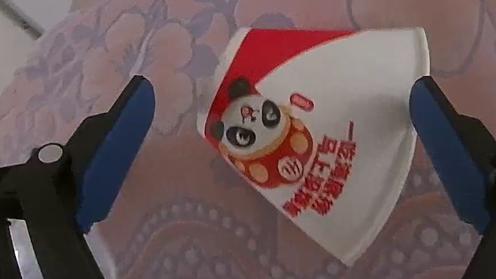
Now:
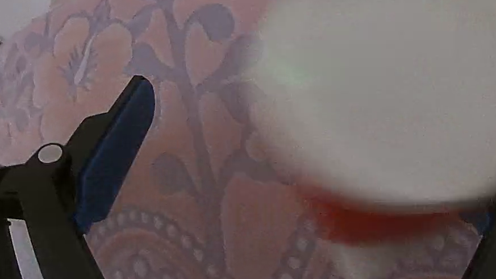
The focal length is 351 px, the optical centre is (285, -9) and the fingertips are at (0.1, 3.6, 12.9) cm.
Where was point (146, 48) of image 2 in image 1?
[206, 49]
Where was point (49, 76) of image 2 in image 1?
[101, 70]
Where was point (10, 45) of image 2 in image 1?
[55, 34]
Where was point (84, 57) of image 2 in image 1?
[140, 54]
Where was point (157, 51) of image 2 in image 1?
[217, 53]
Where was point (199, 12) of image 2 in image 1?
[261, 19]
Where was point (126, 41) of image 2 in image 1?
[185, 41]
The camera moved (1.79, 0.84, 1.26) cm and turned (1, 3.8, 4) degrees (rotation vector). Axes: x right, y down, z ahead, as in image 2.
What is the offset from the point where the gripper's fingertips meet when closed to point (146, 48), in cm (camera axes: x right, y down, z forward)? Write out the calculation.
Same point in image 1: (206, 49)
Lens distortion: too large to triangulate
Depth by eye ≈ 15.8 cm
Right of the camera ≈ -6.7 cm
Down from the camera ≈ 2.7 cm
From the fingertips = (right, down, depth) - fingertips = (-6.7, 2.7, 15.8) - (0.1, 3.6, 12.9) = (-6.8, -0.9, 2.9) cm
Between the fingers? no
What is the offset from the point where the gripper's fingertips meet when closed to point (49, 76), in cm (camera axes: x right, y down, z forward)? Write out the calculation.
Same point in image 1: (101, 70)
Lens distortion: too large to triangulate
Depth by eye ≈ 16.7 cm
Right of the camera ≈ -13.8 cm
Down from the camera ≈ 5.0 cm
From the fingertips = (right, down, depth) - fingertips = (-13.8, 5.0, 16.7) - (0.1, 3.6, 12.9) = (-13.9, 1.4, 3.8) cm
Between the fingers? no
